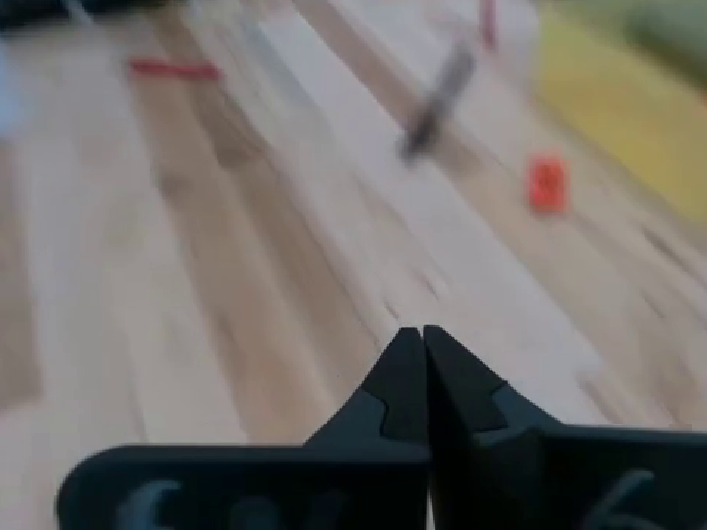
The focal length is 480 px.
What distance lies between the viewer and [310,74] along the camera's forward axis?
403mm

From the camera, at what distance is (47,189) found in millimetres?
341

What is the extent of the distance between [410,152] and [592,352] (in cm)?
17.9

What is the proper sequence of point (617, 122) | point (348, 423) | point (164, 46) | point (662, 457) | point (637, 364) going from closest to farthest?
point (662, 457) → point (348, 423) → point (637, 364) → point (617, 122) → point (164, 46)

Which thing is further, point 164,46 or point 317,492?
point 164,46

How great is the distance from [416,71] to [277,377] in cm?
27.9

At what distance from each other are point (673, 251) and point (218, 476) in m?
0.315

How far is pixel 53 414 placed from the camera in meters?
0.246

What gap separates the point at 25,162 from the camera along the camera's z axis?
360mm

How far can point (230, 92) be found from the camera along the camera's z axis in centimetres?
39.5

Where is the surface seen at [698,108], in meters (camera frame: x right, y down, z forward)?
(0.186, -0.084, 0.248)

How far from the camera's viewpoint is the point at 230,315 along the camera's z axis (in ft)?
0.895

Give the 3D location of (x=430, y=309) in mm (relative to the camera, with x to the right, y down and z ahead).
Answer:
(44, 25, 267)

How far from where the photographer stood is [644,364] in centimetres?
23.8

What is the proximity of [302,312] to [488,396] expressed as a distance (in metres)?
0.209

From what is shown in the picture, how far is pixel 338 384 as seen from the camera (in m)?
0.246

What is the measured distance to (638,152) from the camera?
0.984 ft

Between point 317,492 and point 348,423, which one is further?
point 348,423

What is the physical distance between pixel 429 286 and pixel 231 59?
0.939 ft

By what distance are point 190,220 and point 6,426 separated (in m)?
0.149

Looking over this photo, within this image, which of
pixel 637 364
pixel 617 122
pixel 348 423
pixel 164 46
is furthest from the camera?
pixel 164 46

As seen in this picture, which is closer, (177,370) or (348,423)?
(348,423)

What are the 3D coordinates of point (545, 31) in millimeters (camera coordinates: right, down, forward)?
(133, -162, 325)
